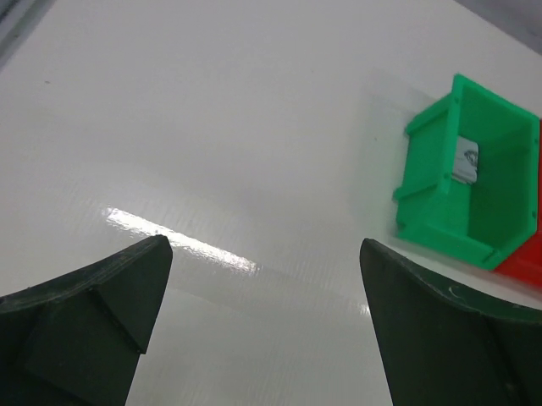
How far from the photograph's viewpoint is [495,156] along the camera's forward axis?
396 mm

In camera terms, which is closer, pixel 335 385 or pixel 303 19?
pixel 335 385

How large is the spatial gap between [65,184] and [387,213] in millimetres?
324

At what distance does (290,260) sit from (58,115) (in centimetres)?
25.4

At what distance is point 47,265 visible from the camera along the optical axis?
269mm

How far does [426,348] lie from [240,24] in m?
0.386

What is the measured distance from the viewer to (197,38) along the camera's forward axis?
35.3cm

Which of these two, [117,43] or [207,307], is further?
[117,43]

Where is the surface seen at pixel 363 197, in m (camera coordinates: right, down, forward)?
(0.102, -0.009, 0.368)

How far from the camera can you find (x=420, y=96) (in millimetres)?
428

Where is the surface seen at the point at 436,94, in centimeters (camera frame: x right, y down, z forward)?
(22.2, -15.0, 43.8)

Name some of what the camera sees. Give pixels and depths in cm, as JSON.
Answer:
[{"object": "grey card", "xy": [465, 161], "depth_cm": 40.9}]

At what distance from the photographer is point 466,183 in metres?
0.408

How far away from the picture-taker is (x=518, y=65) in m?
0.503

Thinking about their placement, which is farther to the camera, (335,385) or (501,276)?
(501,276)

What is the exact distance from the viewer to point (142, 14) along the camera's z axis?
341 mm

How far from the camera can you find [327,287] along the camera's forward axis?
0.332m

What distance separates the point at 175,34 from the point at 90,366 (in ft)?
1.143
